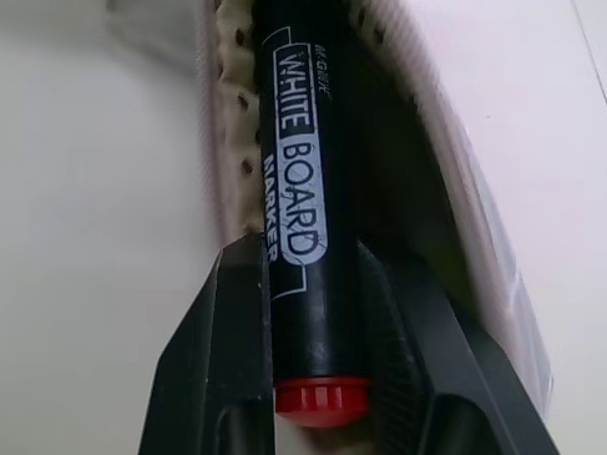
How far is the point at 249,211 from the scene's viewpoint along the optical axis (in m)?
0.099

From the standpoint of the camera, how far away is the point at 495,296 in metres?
0.081

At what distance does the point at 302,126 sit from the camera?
9.2 cm

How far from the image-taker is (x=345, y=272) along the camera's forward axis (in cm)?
8.4

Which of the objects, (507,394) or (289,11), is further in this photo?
(289,11)

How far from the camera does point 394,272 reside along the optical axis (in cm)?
7.5

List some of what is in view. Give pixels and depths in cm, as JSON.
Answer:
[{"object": "red marker", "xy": [298, 206], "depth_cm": 8.7}]

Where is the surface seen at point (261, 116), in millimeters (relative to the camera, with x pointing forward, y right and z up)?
(98, -9, 22)

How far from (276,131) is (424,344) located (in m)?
0.049

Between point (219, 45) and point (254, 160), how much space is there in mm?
27

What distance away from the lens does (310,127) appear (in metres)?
0.092

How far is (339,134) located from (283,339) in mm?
40

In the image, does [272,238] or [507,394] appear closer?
[507,394]

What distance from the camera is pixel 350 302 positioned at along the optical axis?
0.269 ft

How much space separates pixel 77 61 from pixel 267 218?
99 millimetres

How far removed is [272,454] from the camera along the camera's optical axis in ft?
0.205

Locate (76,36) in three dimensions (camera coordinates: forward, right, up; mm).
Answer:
(149, -72, 61)
